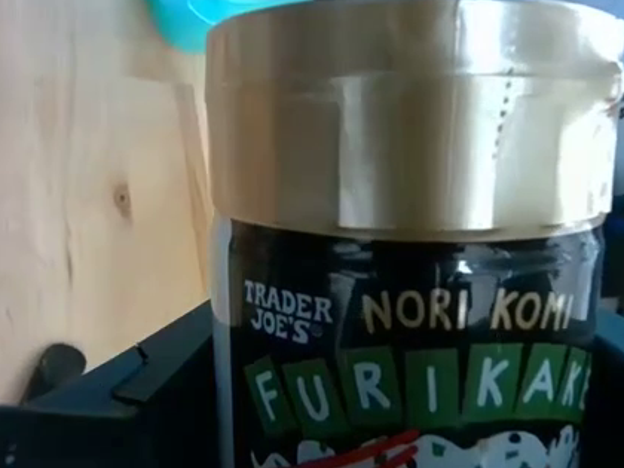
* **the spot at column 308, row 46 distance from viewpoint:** 5.1 cm
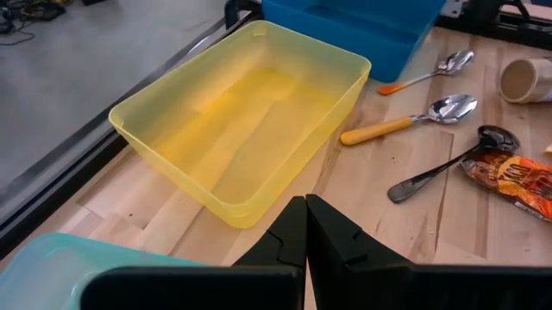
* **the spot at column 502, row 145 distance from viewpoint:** 33.2 cm
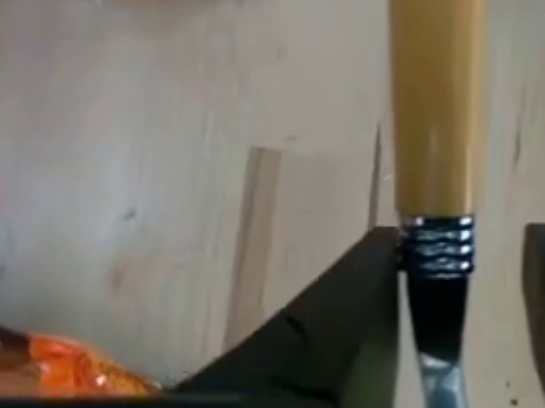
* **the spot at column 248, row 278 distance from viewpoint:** 22.8 cm
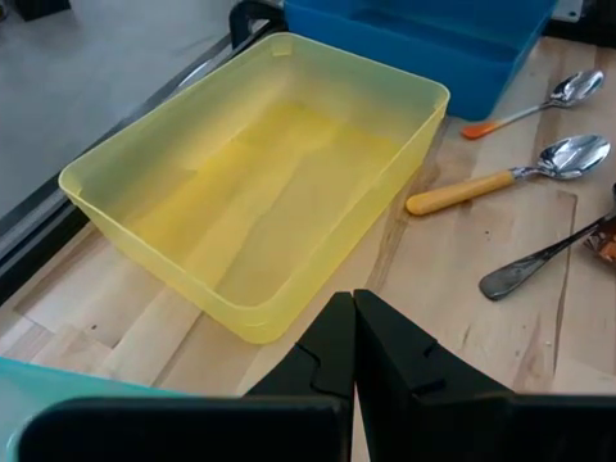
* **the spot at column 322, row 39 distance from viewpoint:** 44.6 cm
